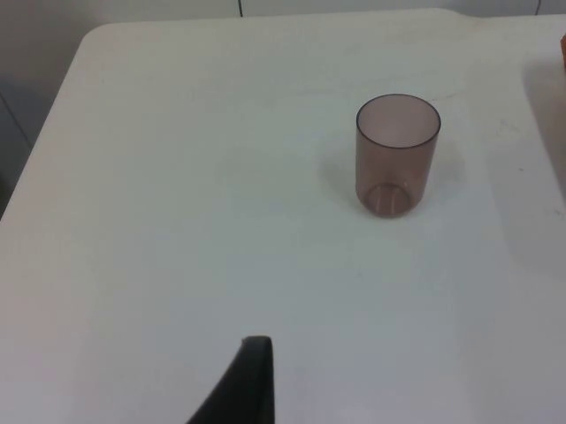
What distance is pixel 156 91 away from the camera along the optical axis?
0.645 m

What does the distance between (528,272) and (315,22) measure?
441 millimetres

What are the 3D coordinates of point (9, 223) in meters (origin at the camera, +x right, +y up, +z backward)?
(-0.263, -0.002, -0.520)

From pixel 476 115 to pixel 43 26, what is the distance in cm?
58.0

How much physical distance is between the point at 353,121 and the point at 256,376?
0.497m

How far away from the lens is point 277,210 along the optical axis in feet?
1.684

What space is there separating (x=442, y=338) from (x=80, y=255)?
319mm

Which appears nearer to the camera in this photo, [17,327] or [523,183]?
[17,327]

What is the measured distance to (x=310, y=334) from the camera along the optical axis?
1.401 feet

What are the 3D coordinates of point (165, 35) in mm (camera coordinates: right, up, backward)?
(-160, 247, -723)

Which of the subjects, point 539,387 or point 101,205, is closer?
point 539,387

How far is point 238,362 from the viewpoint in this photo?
129mm

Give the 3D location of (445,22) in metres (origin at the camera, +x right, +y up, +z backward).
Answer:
(0.206, 0.258, -0.709)

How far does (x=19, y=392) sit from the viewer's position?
0.409m

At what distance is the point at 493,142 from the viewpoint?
558 mm

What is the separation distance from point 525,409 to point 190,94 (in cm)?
47.3

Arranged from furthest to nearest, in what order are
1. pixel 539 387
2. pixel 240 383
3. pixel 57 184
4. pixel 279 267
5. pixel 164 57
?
pixel 164 57 → pixel 57 184 → pixel 279 267 → pixel 539 387 → pixel 240 383

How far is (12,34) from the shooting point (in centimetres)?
75.7

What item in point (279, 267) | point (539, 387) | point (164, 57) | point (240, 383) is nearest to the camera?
point (240, 383)

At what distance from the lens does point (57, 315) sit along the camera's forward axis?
0.450 m

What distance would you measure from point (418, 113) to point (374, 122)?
38mm

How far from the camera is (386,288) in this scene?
1.481 feet
